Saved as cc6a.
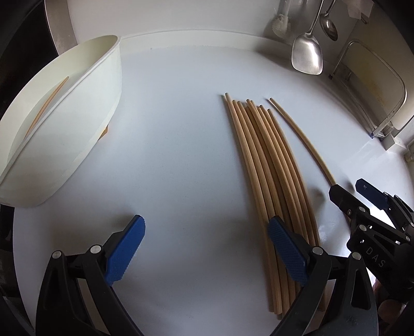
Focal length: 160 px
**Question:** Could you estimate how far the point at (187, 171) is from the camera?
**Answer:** 13.5 cm

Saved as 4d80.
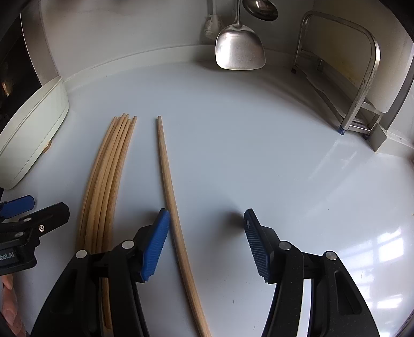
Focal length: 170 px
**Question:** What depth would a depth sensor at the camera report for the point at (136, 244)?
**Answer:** 7.3 cm

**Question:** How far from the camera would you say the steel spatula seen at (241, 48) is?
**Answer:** 23.5 cm

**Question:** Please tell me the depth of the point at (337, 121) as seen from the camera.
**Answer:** 19.8 cm

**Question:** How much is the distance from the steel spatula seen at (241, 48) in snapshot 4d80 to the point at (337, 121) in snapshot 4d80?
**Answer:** 20.7 cm

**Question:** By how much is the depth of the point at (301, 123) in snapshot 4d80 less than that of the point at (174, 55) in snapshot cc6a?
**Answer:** 4.6 cm

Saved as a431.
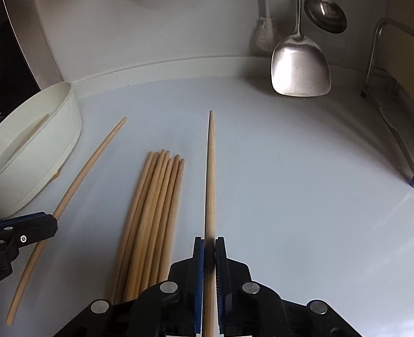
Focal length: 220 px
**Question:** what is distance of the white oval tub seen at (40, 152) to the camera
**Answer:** 21.8 cm

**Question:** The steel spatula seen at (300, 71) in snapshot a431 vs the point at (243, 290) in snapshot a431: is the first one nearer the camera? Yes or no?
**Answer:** No

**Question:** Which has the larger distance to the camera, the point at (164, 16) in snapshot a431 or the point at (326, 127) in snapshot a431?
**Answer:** The point at (164, 16) in snapshot a431

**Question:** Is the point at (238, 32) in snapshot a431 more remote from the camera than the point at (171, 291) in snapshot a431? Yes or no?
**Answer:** Yes

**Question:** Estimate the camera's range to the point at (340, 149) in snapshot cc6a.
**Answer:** 16.4 cm

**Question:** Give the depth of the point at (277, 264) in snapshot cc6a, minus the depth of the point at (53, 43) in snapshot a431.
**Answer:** -25.3 cm

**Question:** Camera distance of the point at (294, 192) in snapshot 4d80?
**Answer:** 13.4 cm

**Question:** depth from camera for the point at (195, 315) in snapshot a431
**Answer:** 6.2 cm

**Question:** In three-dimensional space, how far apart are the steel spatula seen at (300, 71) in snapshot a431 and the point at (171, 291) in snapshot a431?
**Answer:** 31.6 cm

